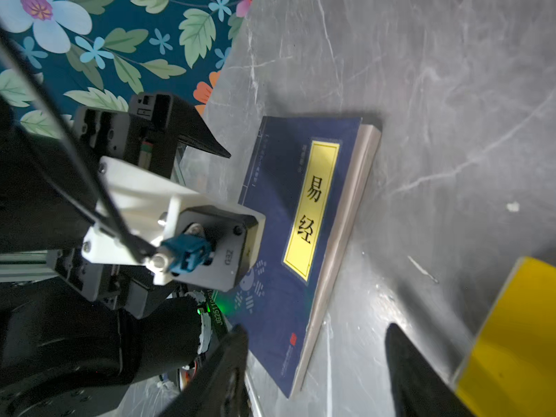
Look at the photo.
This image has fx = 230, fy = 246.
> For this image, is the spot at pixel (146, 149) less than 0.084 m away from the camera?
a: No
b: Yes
a
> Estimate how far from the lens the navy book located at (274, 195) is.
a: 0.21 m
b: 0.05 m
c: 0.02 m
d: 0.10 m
a
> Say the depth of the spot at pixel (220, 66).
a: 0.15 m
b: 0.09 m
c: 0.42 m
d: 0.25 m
c
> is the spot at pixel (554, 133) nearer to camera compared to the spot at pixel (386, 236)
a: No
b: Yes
b
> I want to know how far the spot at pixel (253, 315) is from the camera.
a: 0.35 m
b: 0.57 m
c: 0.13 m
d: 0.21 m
d
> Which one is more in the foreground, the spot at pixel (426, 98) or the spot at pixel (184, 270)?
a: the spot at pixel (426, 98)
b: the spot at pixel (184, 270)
b
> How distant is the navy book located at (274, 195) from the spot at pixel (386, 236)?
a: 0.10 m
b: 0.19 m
a
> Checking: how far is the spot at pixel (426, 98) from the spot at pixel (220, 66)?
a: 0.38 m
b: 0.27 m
a
